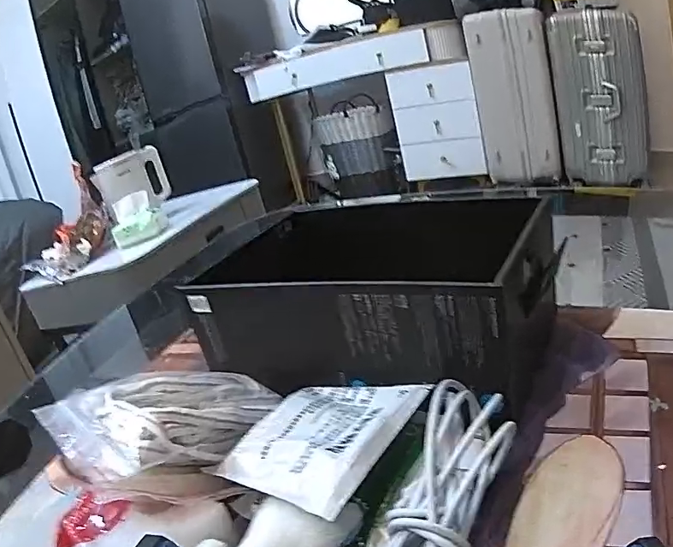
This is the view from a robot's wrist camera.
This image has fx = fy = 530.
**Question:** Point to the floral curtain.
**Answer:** Not in the image.

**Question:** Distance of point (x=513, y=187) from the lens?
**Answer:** 201.1 centimeters.

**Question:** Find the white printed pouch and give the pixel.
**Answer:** (x=334, y=447)

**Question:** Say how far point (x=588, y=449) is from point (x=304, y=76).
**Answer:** 219.9 centimeters.

